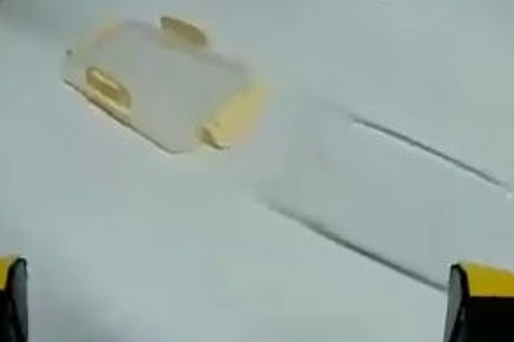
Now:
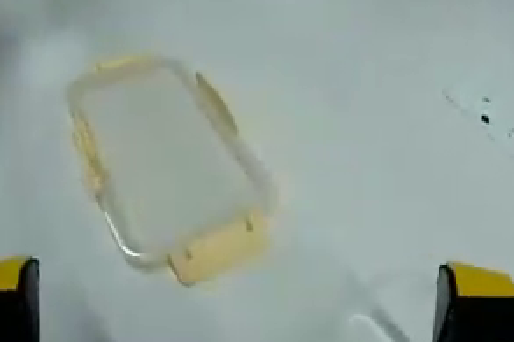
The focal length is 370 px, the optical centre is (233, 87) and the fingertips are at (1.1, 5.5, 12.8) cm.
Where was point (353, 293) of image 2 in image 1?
[340, 113]
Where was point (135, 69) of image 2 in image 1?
[111, 32]
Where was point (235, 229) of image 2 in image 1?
[237, 98]
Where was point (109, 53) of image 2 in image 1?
[78, 36]
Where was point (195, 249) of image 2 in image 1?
[219, 118]
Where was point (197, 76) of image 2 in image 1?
[162, 20]
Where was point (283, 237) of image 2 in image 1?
[272, 94]
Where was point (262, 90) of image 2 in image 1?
[210, 19]
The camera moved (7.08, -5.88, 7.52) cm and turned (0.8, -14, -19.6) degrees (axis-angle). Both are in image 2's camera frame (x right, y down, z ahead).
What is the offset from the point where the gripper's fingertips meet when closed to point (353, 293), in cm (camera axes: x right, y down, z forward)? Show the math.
Match in image 1: (340, 113)
Lens distortion: too large to triangulate
Depth ≈ 19.1 cm
Right of the camera ≈ 7.3 cm
Down from the camera ≈ 12.6 cm
Offset = (right, down, depth) - fingertips = (7.3, 12.6, 19.1) - (1.1, 5.5, 12.8) = (6.2, 7.1, 6.3) cm
Between the fingers? no
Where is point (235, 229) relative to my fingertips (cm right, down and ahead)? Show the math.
Match in image 1: (237, 98)
Lens distortion: too large to triangulate
Depth ≈ 21.9 cm
Right of the camera ≈ 0.1 cm
Down from the camera ≈ 8.9 cm
Offset = (right, down, depth) - fingertips = (0.1, 8.9, 21.9) - (1.1, 5.5, 12.8) = (-1.0, 3.4, 9.1) cm
Between the fingers? no
